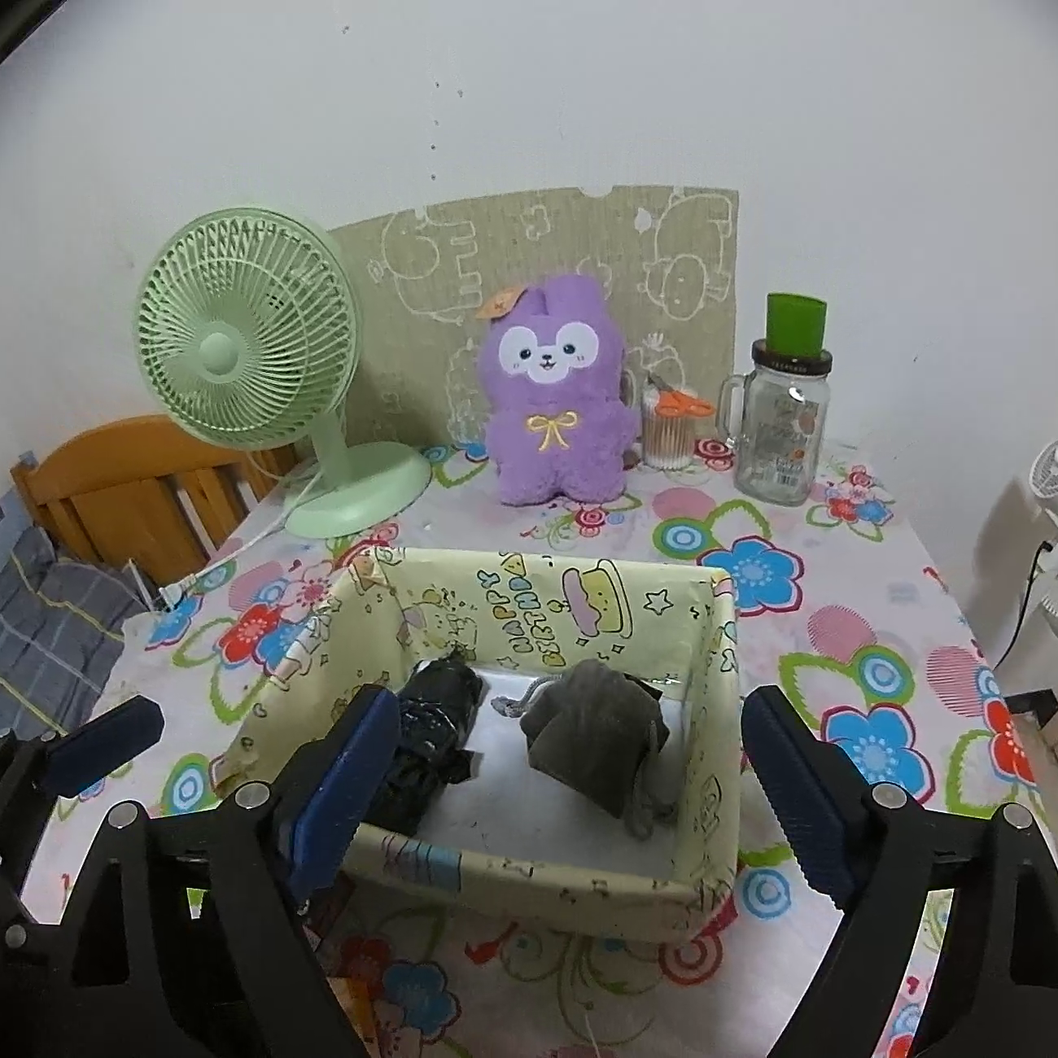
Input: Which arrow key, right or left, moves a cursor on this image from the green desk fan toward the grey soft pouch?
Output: Right
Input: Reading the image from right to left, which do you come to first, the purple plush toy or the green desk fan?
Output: The purple plush toy
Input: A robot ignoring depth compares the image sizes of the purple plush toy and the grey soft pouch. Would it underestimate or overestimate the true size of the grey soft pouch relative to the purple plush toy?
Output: Overestimate
